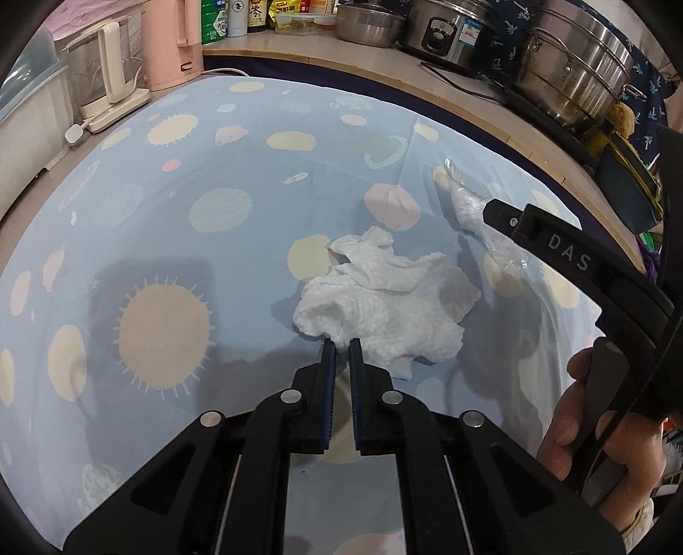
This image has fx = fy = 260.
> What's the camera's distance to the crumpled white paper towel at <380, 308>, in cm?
Roughly 13.9 centimeters.
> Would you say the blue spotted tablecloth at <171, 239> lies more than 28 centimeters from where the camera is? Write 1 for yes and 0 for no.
0
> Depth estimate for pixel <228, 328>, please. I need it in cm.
Roughly 13.0 centimeters.
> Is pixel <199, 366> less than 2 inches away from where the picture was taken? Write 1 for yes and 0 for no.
0
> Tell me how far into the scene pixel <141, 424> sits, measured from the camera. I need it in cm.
Roughly 9.3 centimeters.
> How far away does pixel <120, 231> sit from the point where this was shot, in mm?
Roughly 144 millimeters.
